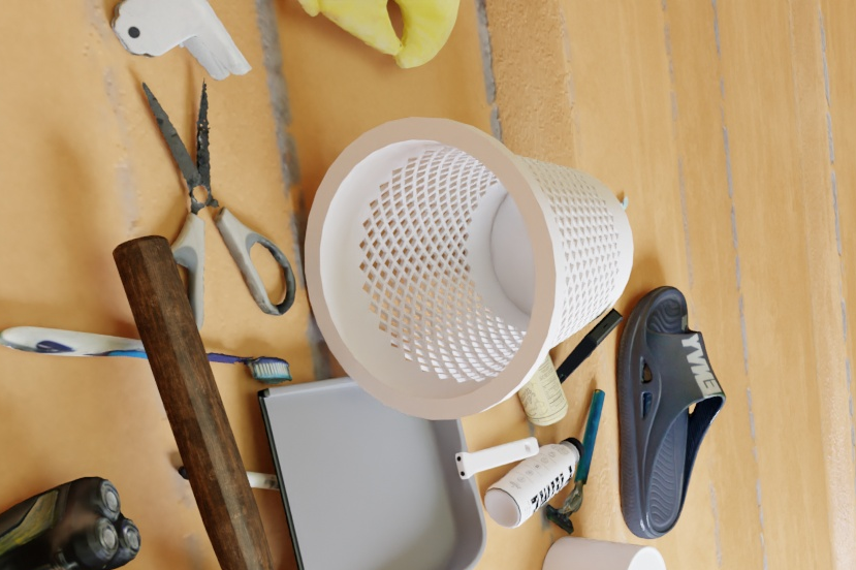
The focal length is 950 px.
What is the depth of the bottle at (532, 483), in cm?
83.6
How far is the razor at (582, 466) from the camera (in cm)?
90.4
